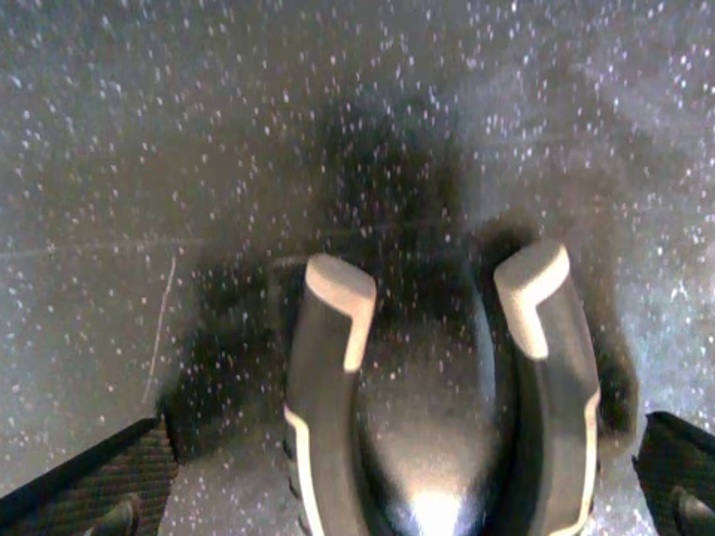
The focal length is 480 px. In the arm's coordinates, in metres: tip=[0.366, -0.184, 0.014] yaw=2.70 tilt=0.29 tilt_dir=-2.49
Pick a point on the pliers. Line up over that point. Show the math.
Pliers: at (323, 367)
Where the gripper would land: (394, 446)
Offset right in the image ≈ -0.013 m
Offset up in the image ≈ 0.023 m
Image right, in the arm's axes = (cos(yaw), sin(yaw)) = (cos(2.70), sin(2.70)) = (-0.904, 0.427)
Image up, in the arm's axes = (-sin(yaw), cos(yaw)) = (-0.427, -0.904)
Move = offset right × image right + offset up × image up = -0.013 × (-0.904, 0.427) + 0.023 × (-0.427, -0.904) = (0.002, -0.026) m
Target = tip + move = (0.366, -0.184) + (0.002, -0.026) = (0.368, -0.210) m
Length of the move = √(0.002² + (-0.026)²) = 0.026 m
Lined up to begin with (within 0.02 m)? 0.026 ≥ 0.02, so no
